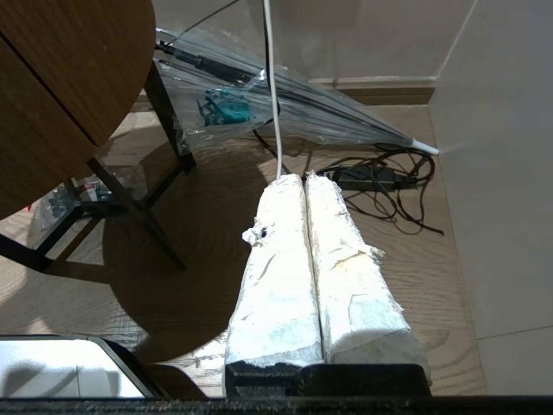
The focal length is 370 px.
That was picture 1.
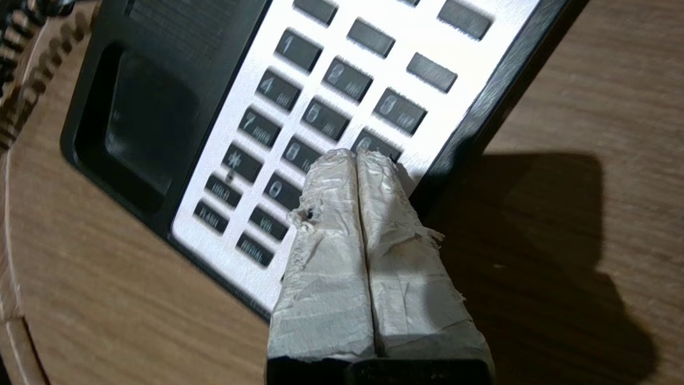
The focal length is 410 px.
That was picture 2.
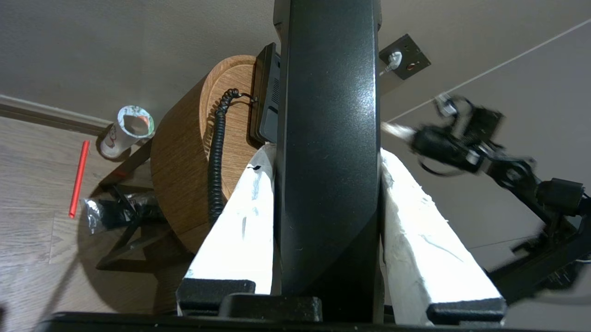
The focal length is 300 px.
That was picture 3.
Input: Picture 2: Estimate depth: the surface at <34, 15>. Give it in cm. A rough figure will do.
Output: 19 centimetres
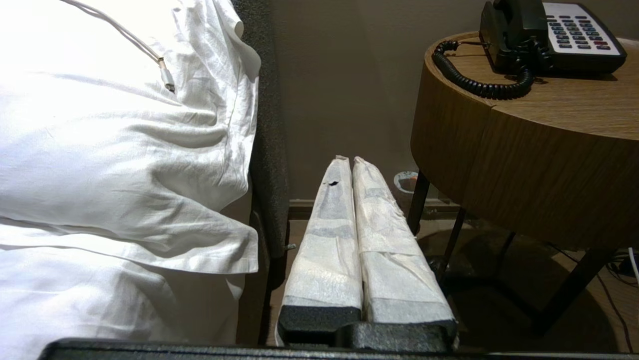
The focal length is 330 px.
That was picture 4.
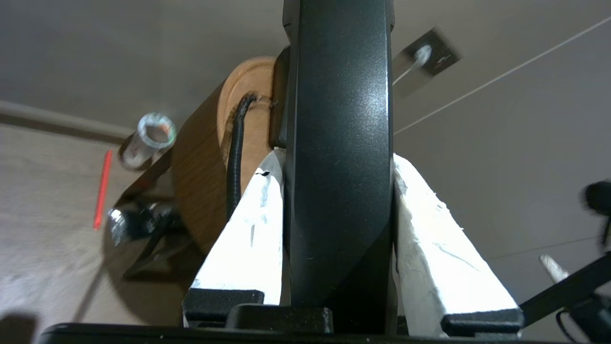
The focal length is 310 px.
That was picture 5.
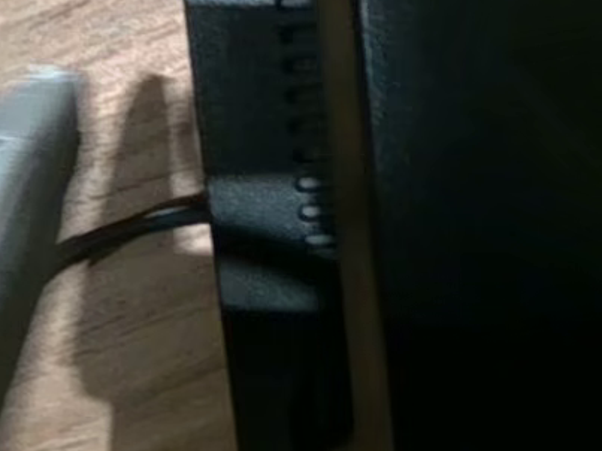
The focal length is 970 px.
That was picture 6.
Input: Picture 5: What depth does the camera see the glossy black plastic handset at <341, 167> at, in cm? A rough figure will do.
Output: 9 centimetres
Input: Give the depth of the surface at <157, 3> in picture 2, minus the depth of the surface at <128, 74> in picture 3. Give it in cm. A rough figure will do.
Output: -54 centimetres
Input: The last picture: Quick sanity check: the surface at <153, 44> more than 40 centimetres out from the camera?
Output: no
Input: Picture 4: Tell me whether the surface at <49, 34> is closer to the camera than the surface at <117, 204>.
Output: no
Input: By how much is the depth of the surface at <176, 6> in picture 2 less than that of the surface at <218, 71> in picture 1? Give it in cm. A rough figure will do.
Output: 55 centimetres
